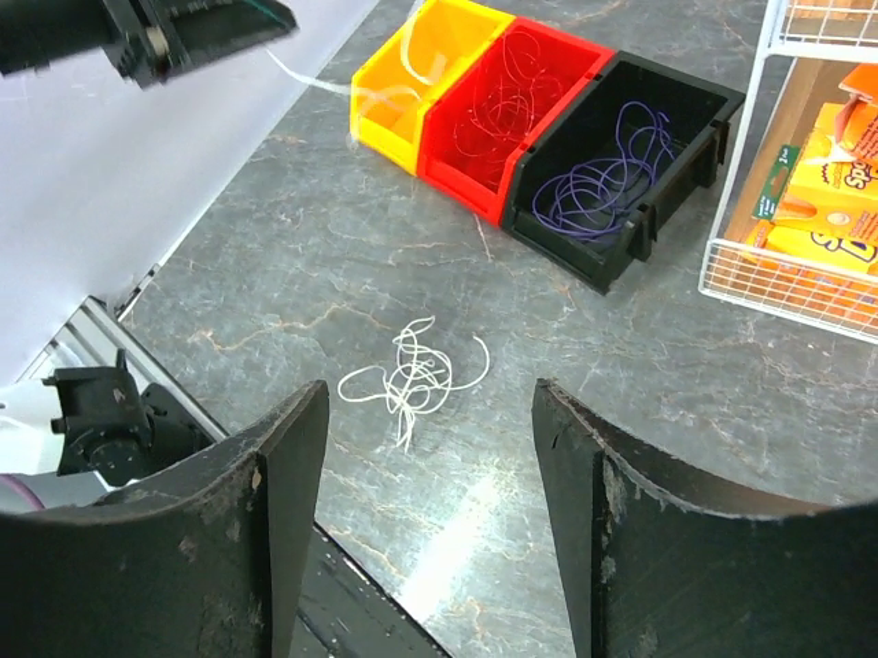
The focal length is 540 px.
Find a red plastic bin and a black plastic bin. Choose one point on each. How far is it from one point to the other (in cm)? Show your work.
Red plastic bin: at (491, 115), depth ~ 55.7 cm
Black plastic bin: at (700, 106), depth ~ 43.3 cm
Difference across the image ~ 16.3 cm
Depth difference = 55.7 - 43.3 = 12.4 cm
Straight-line distance = sqrt(difference across the image**2 + depth difference**2) = sqrt(16.3**2 + 12.4**2) = 20.5 cm
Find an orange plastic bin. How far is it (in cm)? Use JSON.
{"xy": [449, 33], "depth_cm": 60.7}
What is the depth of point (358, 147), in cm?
64.9
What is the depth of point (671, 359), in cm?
42.5
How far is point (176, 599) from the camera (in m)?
0.06
